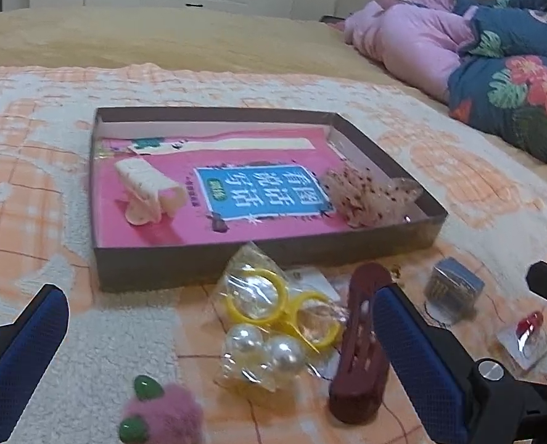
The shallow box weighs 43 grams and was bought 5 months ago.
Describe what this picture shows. A gripper reaches over a patterned bedspread where a shallow box with a pink base holds a few small items, with more small objects scattered in front of it and pillows behind.
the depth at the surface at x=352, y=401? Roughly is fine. approximately 7in
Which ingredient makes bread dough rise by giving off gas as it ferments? Yeast
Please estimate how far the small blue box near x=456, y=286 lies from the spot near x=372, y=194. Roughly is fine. approximately 4in
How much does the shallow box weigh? The shallow box weighs 43 grams.
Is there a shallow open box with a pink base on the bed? Yes, there is.
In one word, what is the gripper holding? Nothing
